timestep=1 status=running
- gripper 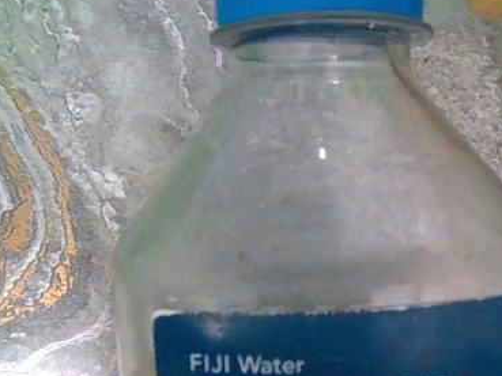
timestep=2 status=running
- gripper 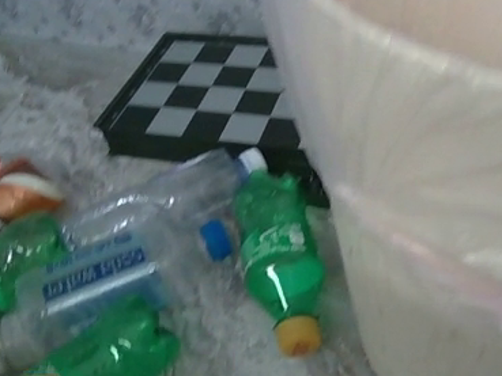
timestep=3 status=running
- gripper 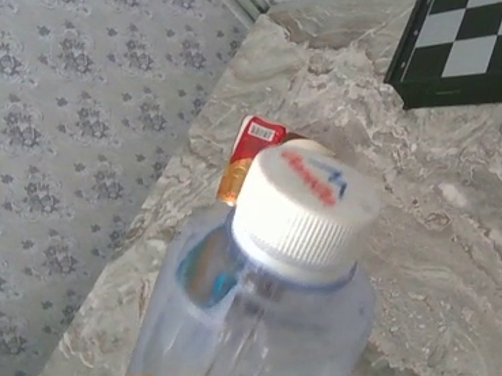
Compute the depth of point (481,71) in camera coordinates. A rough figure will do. 41 centimetres
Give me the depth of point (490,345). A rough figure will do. 33 centimetres
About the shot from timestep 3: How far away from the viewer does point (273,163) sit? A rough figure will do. 12 centimetres
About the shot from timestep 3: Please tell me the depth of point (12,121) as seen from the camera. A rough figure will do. 68 centimetres
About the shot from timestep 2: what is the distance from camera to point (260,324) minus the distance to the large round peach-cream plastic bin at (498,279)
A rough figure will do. 26 centimetres
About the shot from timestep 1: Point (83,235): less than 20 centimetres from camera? Yes
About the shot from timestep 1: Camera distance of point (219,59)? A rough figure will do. 10 centimetres
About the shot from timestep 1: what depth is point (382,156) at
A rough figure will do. 6 centimetres
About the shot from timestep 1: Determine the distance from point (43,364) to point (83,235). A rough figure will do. 3 centimetres
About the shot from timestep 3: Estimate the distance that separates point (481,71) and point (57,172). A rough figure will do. 54 centimetres
